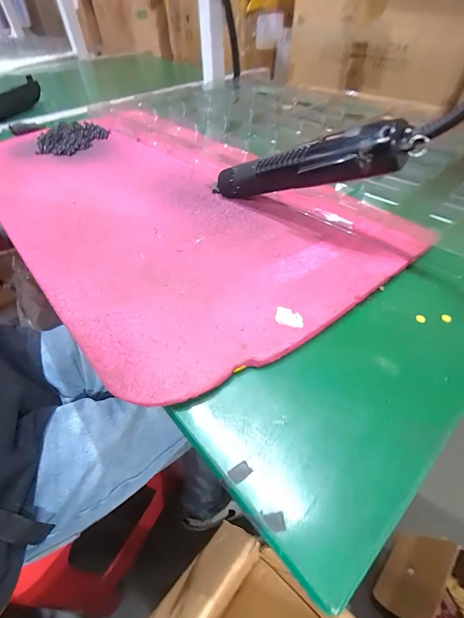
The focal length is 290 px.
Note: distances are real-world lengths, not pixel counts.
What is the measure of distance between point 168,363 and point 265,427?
77 millimetres

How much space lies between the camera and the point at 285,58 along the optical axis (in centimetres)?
109.8

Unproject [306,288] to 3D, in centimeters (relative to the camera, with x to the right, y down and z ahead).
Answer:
(6.3, -1.7, 24.5)

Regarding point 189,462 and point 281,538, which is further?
point 189,462

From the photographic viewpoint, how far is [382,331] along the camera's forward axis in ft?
0.743

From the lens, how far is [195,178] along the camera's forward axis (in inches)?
15.26

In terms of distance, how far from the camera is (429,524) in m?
0.793

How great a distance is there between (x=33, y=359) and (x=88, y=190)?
0.237 metres

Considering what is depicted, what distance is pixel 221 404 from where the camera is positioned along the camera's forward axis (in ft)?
0.615

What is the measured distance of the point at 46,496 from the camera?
31.3cm

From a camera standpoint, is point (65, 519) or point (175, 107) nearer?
point (65, 519)

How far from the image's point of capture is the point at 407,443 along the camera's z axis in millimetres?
171

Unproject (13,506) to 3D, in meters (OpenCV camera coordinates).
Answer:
(-0.224, 0.204, 0.285)

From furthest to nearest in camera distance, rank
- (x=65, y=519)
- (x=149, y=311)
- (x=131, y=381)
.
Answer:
(x=65, y=519) > (x=149, y=311) > (x=131, y=381)

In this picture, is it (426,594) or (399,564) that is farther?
(399,564)

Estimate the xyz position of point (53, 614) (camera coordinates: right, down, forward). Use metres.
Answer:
(-0.426, 0.733, 0.652)

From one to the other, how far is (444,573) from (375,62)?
1.229m

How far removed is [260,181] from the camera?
0.320 metres

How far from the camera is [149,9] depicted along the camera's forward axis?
1394 mm

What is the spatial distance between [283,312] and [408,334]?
0.099 meters

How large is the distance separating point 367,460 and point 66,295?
10.11 inches

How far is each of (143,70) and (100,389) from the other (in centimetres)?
152.6

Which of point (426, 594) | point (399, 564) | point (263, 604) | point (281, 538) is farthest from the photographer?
point (399, 564)
